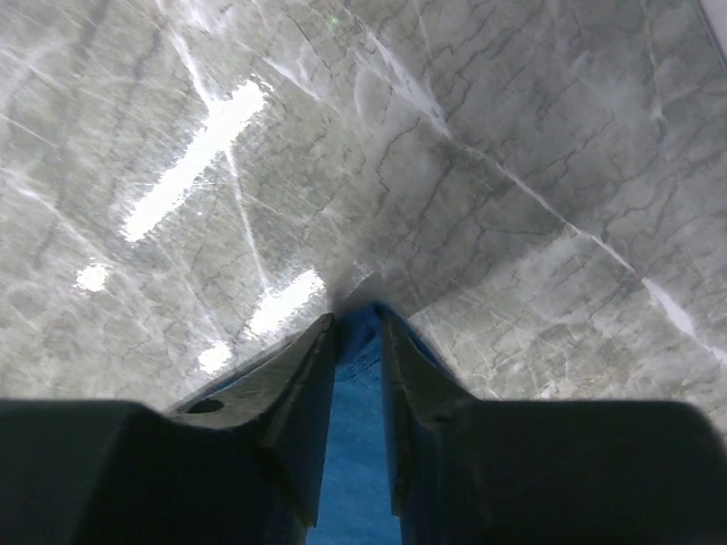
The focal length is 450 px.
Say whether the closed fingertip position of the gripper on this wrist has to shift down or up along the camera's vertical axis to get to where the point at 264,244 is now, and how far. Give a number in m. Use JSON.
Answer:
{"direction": "up", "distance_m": 0.026}

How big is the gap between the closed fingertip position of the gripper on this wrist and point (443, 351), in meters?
0.035

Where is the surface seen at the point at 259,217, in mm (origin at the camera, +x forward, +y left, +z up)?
(134, 34, 16)

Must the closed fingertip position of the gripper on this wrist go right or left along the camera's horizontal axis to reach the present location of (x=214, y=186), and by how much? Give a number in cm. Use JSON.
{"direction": "left", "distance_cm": 4.1}

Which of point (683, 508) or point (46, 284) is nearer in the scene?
point (683, 508)

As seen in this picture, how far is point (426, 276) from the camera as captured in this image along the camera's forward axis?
143 millimetres

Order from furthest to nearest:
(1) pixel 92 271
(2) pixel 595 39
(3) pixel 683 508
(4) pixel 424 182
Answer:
(1) pixel 92 271 > (4) pixel 424 182 > (2) pixel 595 39 > (3) pixel 683 508

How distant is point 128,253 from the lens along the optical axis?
0.144m

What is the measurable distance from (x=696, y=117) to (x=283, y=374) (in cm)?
12.0

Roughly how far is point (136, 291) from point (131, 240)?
0.021 meters

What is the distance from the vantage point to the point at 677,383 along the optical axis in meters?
0.164

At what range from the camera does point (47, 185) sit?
0.432ft

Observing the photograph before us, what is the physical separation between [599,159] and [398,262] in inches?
2.50

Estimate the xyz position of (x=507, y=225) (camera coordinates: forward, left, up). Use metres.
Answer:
(0.132, -0.040, 0.013)

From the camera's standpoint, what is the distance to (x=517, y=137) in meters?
0.118

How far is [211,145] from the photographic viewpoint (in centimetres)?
12.3

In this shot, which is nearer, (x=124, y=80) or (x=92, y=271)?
(x=124, y=80)

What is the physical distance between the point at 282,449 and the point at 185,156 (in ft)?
0.290

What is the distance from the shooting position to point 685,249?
133 mm

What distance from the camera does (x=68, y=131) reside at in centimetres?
12.2

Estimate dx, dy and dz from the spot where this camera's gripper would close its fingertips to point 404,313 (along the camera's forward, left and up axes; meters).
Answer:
(0.003, -0.016, 0.004)

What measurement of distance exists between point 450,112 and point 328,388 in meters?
0.089

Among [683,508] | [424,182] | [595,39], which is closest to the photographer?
[683,508]

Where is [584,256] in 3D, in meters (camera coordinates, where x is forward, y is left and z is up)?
(0.136, -0.065, 0.004)

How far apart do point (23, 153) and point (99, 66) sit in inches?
1.51

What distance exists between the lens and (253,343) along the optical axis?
6.42 inches

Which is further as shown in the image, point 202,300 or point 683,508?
point 202,300
